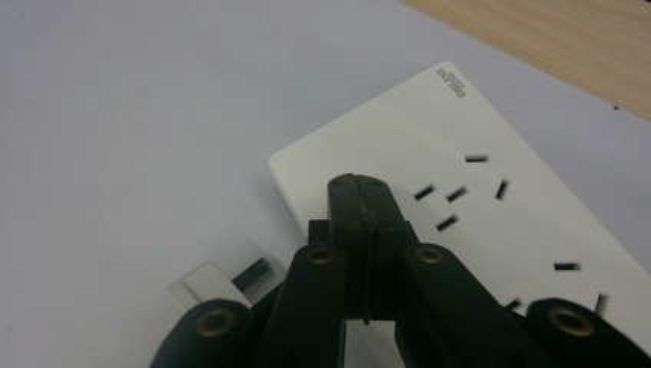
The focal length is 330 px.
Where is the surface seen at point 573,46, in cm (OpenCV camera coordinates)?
(14.0, -7.7, 18.7)

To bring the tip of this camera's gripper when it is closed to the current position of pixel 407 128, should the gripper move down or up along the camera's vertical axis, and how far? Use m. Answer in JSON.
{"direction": "up", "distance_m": 0.027}

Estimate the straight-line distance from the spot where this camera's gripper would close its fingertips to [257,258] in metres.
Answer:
0.052

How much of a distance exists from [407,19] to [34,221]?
0.209 meters

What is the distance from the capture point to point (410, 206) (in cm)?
11.5

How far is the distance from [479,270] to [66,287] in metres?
0.162

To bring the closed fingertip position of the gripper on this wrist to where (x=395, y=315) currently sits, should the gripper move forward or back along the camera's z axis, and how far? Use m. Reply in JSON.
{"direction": "back", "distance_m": 0.036}

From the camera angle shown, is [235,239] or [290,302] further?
[235,239]

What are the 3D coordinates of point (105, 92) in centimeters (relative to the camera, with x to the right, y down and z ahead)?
(-11.7, -4.8, 17.6)

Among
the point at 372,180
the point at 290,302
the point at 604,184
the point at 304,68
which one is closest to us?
the point at 290,302

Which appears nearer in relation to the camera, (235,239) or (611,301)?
(611,301)

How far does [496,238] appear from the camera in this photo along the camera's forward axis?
0.109 m

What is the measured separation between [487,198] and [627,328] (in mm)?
53

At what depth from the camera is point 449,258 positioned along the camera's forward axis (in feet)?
0.228

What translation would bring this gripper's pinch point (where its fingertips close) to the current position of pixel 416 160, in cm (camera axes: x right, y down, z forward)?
(2.4, -1.5, 0.9)

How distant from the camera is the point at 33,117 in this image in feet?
0.575

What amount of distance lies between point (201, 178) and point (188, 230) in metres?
0.025

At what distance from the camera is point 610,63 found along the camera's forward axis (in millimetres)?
182

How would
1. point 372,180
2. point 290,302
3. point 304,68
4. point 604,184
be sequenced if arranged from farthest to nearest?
point 304,68
point 604,184
point 372,180
point 290,302

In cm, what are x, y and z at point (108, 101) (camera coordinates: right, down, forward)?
(-11.3, -4.3, 17.4)

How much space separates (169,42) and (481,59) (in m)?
0.167

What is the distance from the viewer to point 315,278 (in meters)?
0.065

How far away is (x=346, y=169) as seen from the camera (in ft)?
0.400

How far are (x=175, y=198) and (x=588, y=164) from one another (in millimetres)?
181

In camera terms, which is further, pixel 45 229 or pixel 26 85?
pixel 26 85

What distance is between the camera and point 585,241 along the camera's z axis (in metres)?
0.107

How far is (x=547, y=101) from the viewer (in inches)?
6.05
